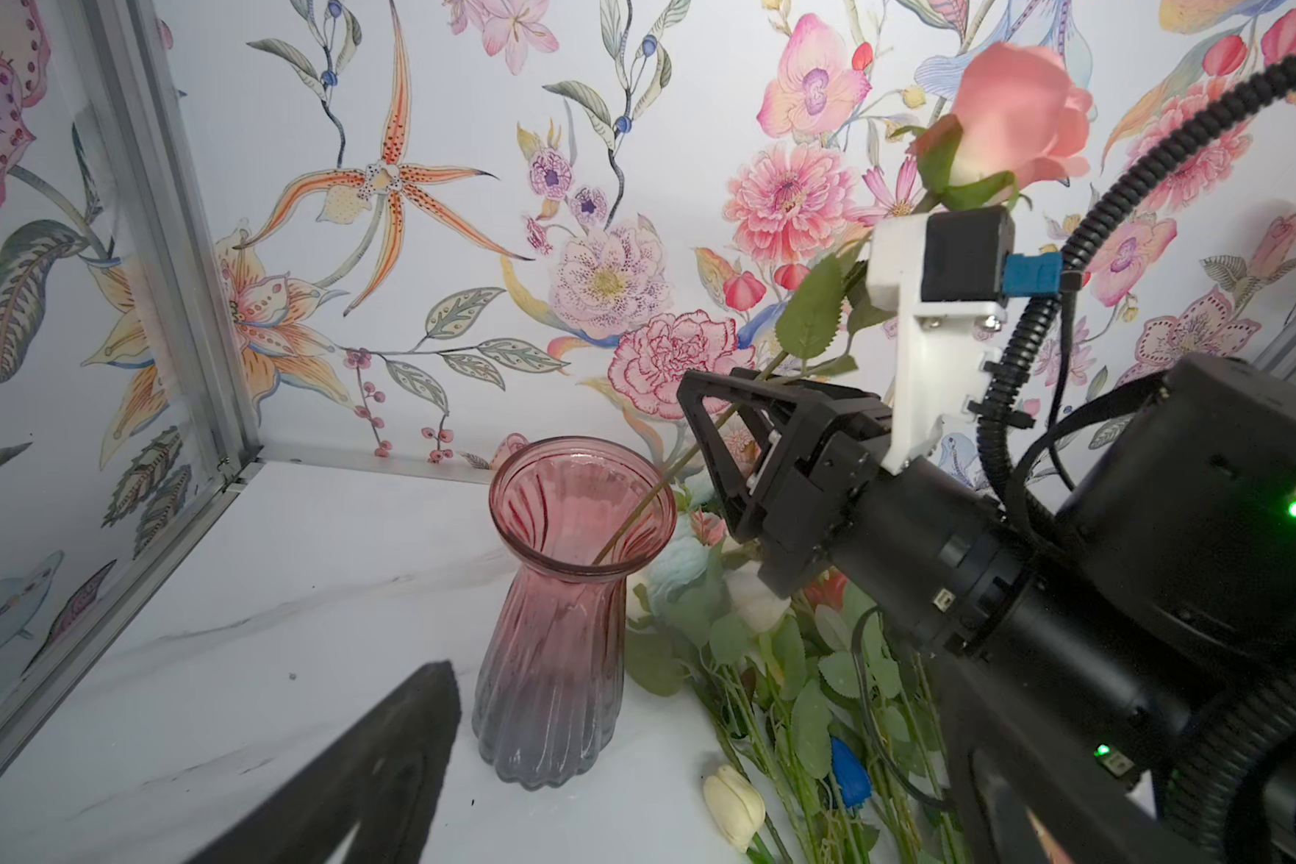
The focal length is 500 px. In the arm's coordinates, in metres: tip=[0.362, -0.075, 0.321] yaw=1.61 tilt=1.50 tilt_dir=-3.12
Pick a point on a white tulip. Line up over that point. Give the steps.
White tulip: pixel (732, 801)
Where the gripper would land: below the image
Gap right in the image ≈ 0.097 m
Gap up in the image ≈ 0.102 m
Image right, in the arm's axes = (cos(yaw), sin(yaw)) = (cos(1.61), sin(1.61)) = (-0.039, 0.999)
Image up, in the arm's axes = (-sin(yaw), cos(yaw)) = (-0.999, -0.039)
Move = gap right * image right + gap up * image up = 0.097 * (-0.039, 0.999) + 0.102 * (-0.999, -0.039) = (-0.106, 0.093) m
Goal = tip + move = (0.362, -0.075) + (-0.106, 0.093) = (0.256, 0.018) m
Distance to move = sqrt((-0.106)^2 + 0.093^2) = 0.141 m
Already lined up (within 0.02 m)? 0.141 >= 0.02, so no
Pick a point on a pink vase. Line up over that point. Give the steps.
Pink vase: pixel (570, 485)
Where the gripper would land: below the image
Gap right in the image ≈ -0.049 m
Gap up in the image ≈ 0.176 m
Image right, in the arm's axes = (cos(yaw), sin(yaw)) = (cos(1.61), sin(1.61)) = (-0.039, 0.999)
Image up, in the arm's axes = (-sin(yaw), cos(yaw)) = (-0.999, -0.039)
Move = gap right * image right + gap up * image up = -0.049 * (-0.039, 0.999) + 0.176 * (-0.999, -0.039) = (-0.174, -0.056) m
Goal = tip + move = (0.362, -0.075) + (-0.174, -0.056) = (0.188, -0.131) m
Distance to move = sqrt((-0.174)^2 + (-0.056)^2) = 0.183 m
Already lined up (within 0.02 m)? 0.183 >= 0.02, so no
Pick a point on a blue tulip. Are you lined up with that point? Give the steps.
Blue tulip: pixel (850, 773)
Where the gripper would land: below the image
Gap right in the image ≈ 0.188 m
Gap up in the image ≈ 0.127 m
Image right, in the arm's axes = (cos(yaw), sin(yaw)) = (cos(1.61), sin(1.61)) = (-0.039, 0.999)
Image up, in the arm's axes = (-sin(yaw), cos(yaw)) = (-0.999, -0.039)
Move = gap right * image right + gap up * image up = 0.188 * (-0.039, 0.999) + 0.127 * (-0.999, -0.039) = (-0.134, 0.183) m
Goal = tip + move = (0.362, -0.075) + (-0.134, 0.183) = (0.228, 0.108) m
Distance to move = sqrt((-0.134)^2 + 0.183^2) = 0.227 m
Lined up (within 0.02 m)? 0.227 >= 0.02, so no
